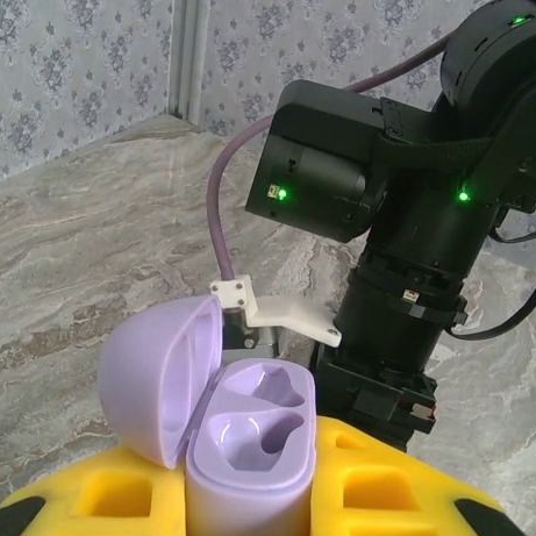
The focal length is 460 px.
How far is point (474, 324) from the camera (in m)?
0.484
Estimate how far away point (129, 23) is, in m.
0.637
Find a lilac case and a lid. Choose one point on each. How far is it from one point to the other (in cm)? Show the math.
Lilac case: at (243, 417), depth ≈ 8.0 cm
Lid: at (161, 357), depth ≈ 6.7 cm
Offset across the image ≈ 1.8 cm
Depth offset = 8.0 - 6.7 = 1.3 cm
Total distance = √(offset across the image² + depth offset²) = √(1.8² + 1.3²) = 2.2 cm
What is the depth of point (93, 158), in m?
0.612
